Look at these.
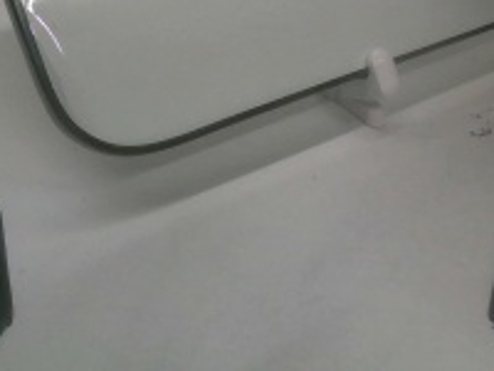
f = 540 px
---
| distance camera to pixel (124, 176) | 211 millimeters |
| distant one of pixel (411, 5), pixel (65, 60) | Pixel (411, 5) |
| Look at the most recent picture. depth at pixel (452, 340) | 178 millimeters |
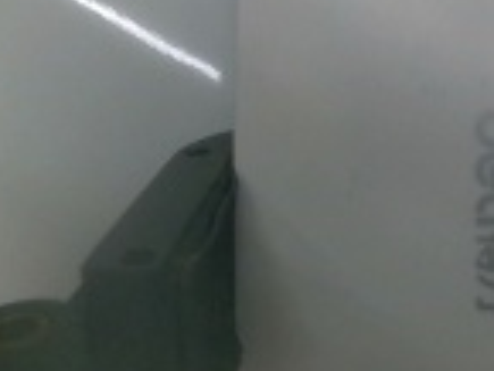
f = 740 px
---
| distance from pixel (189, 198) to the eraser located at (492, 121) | 35 millimeters |
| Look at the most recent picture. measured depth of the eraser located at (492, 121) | 81 millimeters |
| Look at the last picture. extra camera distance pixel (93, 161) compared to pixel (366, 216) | 40 millimeters |
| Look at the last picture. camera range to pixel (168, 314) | 74 millimeters |
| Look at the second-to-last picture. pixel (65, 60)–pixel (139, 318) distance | 88 millimeters |
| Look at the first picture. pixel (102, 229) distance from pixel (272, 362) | 77 millimeters |
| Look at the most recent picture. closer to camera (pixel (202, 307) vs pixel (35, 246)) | Pixel (202, 307) |
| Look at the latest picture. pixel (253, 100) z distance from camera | 88 millimeters |
